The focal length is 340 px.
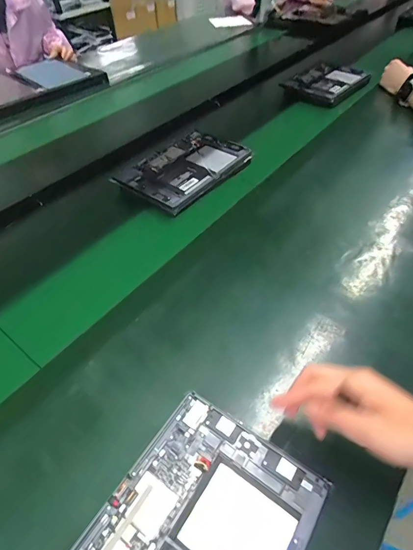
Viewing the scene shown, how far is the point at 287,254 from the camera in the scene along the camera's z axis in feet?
1.811

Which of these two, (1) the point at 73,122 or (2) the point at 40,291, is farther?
(1) the point at 73,122

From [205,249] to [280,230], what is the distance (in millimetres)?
140

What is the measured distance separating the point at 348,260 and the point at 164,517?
0.432 metres

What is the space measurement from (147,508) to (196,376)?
0.141m

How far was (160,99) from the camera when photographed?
1364mm

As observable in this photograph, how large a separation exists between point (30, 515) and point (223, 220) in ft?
1.474

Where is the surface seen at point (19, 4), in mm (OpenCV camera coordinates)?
(-623, -902, 1145)

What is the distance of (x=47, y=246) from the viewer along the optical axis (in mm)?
646

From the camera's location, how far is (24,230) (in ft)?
2.062

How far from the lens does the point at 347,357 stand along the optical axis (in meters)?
0.437

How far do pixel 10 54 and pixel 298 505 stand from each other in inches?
60.01

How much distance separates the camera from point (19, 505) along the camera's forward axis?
0.337 meters

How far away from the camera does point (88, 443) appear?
0.374m

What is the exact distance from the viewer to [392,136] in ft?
2.671

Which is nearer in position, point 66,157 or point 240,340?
point 240,340

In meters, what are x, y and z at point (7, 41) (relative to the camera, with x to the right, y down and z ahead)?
(-0.682, -0.800, 1.174)

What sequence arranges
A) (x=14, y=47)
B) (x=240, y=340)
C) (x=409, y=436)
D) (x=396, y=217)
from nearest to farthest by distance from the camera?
(x=409, y=436) < (x=240, y=340) < (x=396, y=217) < (x=14, y=47)

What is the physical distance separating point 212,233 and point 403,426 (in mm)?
370

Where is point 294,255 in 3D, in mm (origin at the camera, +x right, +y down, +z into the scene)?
(142, -32, 553)

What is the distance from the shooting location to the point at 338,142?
0.818 meters

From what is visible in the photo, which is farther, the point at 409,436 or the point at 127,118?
the point at 127,118

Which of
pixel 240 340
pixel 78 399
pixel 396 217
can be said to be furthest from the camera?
pixel 396 217
